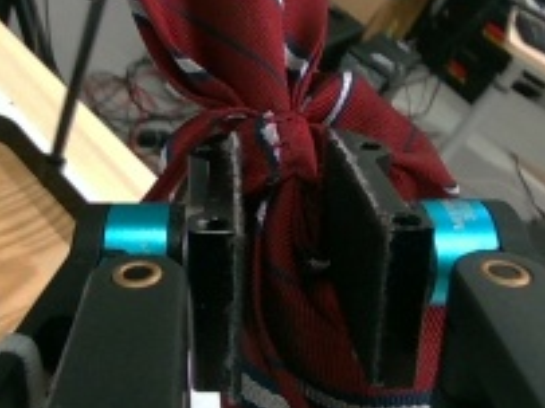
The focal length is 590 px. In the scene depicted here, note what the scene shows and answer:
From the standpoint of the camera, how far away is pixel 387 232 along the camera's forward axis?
0.08 metres

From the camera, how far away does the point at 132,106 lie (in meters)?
1.59

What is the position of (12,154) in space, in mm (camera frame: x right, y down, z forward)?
(-168, -32, 361)

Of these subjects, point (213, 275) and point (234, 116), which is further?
point (234, 116)

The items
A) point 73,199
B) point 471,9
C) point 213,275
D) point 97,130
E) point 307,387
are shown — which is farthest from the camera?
point 471,9

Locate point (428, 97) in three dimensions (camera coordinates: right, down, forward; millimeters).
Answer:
(678, -469, 2605)

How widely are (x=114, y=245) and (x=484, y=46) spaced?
2.83 meters

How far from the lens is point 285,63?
134 millimetres

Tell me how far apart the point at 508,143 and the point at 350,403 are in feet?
5.88

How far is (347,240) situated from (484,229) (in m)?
0.02

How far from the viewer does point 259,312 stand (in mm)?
99

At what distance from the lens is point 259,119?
0.12m

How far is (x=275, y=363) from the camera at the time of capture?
100 millimetres

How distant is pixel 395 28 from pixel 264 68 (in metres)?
2.64

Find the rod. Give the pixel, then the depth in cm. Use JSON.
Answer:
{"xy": [81, 57], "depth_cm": 29.5}

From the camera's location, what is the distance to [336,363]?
0.10m

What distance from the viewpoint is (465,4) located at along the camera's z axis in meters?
2.60

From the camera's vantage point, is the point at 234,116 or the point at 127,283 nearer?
the point at 127,283
